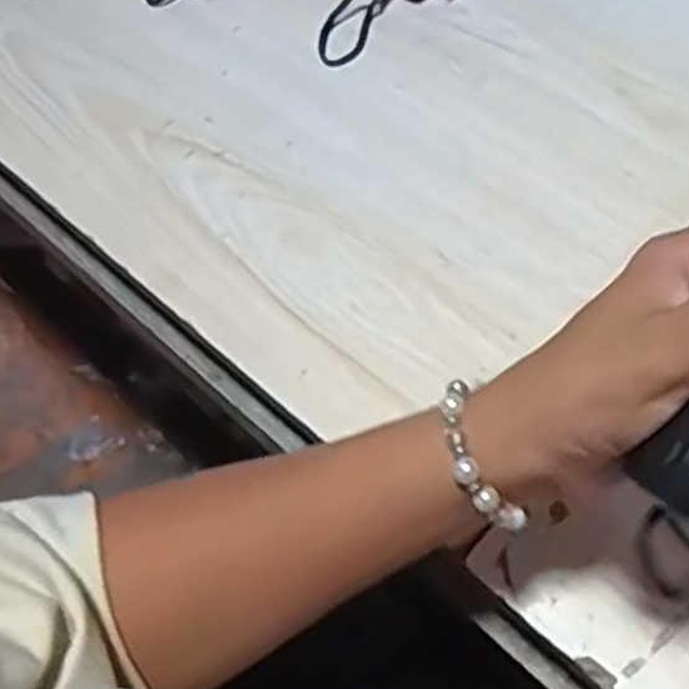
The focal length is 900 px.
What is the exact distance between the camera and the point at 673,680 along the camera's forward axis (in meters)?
0.340

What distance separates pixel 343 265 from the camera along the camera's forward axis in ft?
1.502

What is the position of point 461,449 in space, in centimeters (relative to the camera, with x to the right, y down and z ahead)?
(3.7, 3.2, 28.1)

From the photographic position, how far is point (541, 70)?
1.679ft

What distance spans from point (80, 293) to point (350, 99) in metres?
0.915

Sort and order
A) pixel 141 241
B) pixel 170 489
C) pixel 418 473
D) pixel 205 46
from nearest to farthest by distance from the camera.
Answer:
pixel 418 473 → pixel 170 489 → pixel 141 241 → pixel 205 46

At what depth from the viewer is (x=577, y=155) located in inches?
18.67

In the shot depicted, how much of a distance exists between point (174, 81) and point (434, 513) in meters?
0.345

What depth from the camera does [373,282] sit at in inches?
17.76

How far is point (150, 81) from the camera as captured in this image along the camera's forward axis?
0.544 meters

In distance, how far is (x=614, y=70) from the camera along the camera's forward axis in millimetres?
496

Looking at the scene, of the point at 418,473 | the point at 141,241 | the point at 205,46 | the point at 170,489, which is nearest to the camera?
the point at 418,473

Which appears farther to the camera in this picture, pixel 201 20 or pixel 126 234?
pixel 201 20

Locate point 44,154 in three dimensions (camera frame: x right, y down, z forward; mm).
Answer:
(-158, -105, 512)

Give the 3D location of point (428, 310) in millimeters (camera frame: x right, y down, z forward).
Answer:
(43, -18, 445)

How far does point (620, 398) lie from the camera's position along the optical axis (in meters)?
0.251

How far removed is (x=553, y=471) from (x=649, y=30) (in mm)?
340

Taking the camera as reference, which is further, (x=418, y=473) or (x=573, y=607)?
(x=573, y=607)

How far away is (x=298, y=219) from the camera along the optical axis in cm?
47.5

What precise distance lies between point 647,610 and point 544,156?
24.4cm

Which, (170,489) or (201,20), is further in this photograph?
(201,20)

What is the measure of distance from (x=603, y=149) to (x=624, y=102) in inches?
1.44

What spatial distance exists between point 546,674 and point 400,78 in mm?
332
